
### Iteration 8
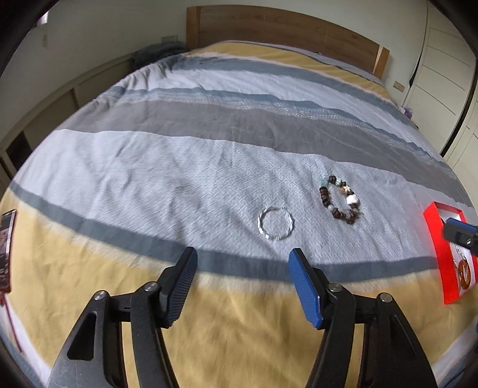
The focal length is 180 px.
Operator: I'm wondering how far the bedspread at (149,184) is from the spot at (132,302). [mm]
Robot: 173 mm
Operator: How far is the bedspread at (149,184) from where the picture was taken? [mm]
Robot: 206 mm

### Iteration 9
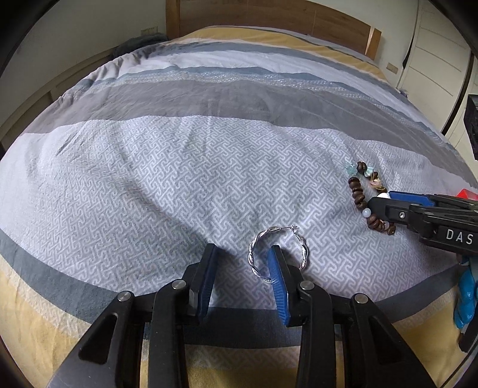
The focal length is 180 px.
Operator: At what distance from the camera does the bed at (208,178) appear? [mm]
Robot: 127 mm
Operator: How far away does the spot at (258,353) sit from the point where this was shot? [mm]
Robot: 70 mm
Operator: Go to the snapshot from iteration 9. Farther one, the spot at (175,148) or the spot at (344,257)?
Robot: The spot at (175,148)
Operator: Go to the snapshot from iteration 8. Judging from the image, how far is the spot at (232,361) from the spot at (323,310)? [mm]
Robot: 106 mm
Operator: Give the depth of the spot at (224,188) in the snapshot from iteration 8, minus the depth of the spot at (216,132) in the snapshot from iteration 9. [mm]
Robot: 57 mm
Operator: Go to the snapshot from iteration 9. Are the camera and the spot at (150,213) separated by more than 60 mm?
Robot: Yes
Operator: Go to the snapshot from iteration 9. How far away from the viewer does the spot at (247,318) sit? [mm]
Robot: 81 mm
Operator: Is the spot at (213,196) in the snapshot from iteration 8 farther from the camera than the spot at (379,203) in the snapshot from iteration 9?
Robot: Yes
